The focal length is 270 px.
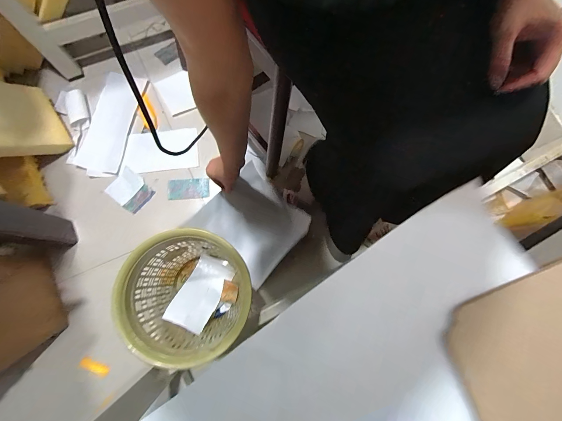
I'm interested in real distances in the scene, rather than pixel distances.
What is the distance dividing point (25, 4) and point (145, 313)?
0.878 m

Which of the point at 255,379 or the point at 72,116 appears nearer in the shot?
the point at 255,379

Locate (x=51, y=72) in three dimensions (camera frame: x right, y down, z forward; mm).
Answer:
(-754, -453, 891)

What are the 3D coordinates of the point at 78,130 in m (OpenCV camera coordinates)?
(-0.629, -0.247, 0.844)

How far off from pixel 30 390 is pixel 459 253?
996 mm

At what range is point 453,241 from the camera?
13.0 centimetres

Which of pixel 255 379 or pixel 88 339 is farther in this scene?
pixel 88 339

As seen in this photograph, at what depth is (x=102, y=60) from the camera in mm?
914

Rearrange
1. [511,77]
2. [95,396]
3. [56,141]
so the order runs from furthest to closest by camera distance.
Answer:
[56,141], [95,396], [511,77]

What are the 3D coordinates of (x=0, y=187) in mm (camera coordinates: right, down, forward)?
(-718, -59, 697)

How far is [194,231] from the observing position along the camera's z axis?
0.557 m

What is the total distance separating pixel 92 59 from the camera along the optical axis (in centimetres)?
91.4

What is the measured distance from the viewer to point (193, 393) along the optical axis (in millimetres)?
108

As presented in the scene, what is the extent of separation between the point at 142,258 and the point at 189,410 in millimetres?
513

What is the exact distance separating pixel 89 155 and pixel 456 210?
0.988 meters

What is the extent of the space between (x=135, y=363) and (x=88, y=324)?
16.8 cm

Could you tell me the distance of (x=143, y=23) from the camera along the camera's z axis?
94.6 cm

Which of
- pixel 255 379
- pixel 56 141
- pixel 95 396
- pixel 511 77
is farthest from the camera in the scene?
pixel 56 141

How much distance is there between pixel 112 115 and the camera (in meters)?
0.879

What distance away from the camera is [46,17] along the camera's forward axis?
2.398 ft

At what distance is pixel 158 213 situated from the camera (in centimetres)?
81.7

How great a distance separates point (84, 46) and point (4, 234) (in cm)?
63.8

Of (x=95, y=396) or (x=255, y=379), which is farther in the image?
(x=95, y=396)
